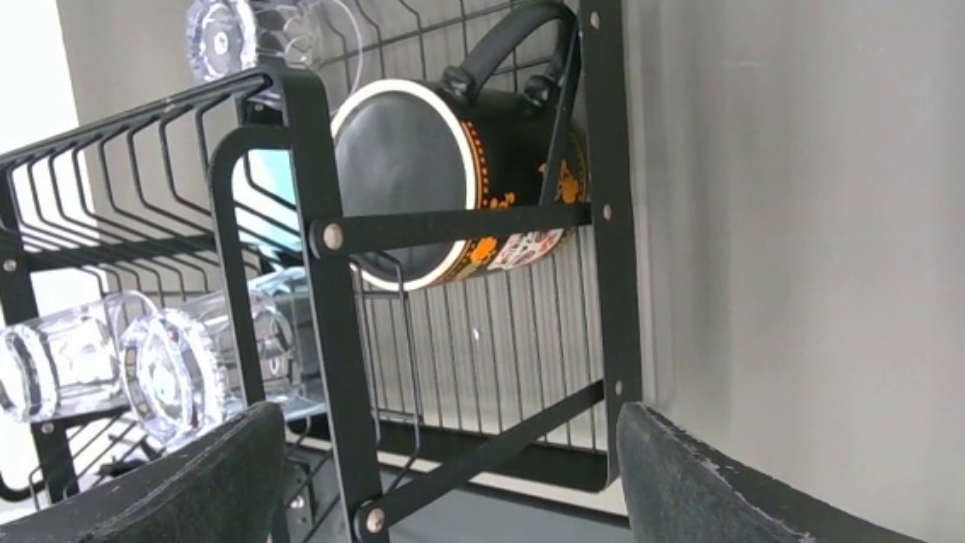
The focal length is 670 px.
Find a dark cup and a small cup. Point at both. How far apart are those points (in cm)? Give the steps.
Dark cup: at (422, 147), depth ≈ 30.8 cm
Small cup: at (51, 365), depth ≈ 32.7 cm
Gap in the image plane ≈ 21.1 cm
Depth gap = 32.7 − 30.8 = 1.9 cm
Total distance = √(gap in the image plane² + depth gap²) = √(21.1² + 1.9²) = 21.2 cm
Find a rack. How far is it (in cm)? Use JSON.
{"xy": [502, 373], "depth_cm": 47.8}
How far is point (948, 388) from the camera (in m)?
0.322
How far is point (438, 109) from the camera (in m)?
0.302
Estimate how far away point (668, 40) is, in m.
0.367
